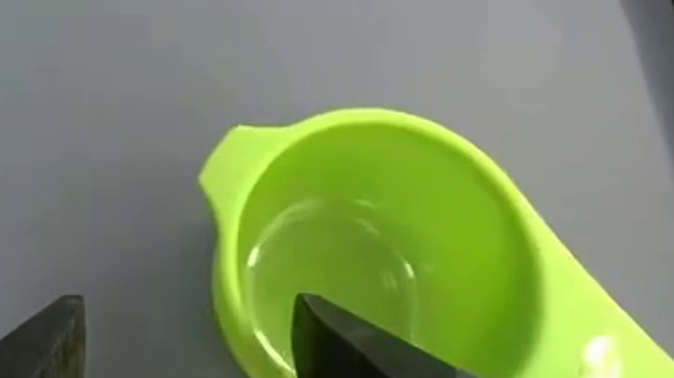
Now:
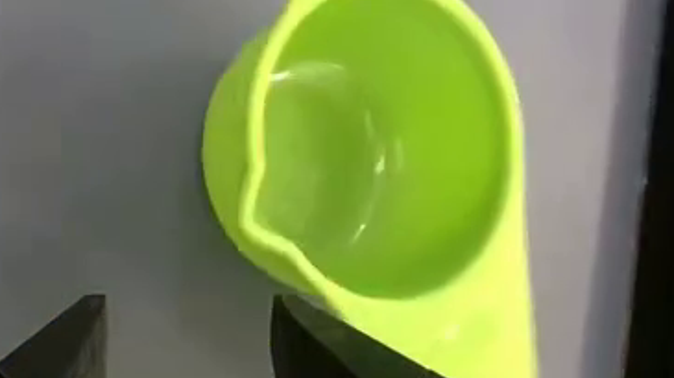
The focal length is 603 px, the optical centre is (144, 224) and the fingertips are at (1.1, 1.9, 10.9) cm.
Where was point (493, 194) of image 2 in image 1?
[524, 263]
